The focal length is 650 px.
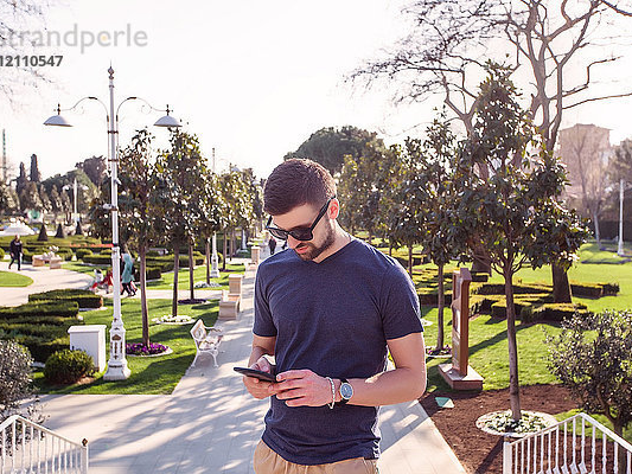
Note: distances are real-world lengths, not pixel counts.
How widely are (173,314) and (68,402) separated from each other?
7.73 meters

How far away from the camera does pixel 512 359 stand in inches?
337

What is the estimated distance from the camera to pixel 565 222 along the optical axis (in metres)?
7.89

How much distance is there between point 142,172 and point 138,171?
0.34 ft

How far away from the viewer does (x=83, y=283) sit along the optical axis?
27.1m

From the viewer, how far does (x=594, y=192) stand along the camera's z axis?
48011mm

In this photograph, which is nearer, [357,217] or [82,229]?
[357,217]

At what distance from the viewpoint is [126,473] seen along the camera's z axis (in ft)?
23.3

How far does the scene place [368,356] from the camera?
2461 millimetres

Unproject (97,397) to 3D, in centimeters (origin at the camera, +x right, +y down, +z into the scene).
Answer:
(-346, 255, 1046)

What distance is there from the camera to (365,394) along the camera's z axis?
2313 millimetres

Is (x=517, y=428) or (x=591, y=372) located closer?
(x=591, y=372)

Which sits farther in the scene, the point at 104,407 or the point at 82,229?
the point at 82,229

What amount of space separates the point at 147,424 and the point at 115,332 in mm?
2920

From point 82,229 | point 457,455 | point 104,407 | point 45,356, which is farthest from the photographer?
point 82,229

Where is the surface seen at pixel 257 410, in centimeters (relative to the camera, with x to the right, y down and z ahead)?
(-87, 259, 978)

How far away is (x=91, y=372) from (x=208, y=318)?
697 centimetres

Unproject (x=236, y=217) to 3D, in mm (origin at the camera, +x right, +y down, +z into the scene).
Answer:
(-3709, -915, 30655)

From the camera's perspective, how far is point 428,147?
1277 centimetres

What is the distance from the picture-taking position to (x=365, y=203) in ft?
78.5

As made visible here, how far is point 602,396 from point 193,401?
6.26 metres

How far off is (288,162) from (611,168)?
6239cm

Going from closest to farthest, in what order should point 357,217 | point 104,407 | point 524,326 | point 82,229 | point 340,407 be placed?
point 340,407
point 104,407
point 524,326
point 357,217
point 82,229
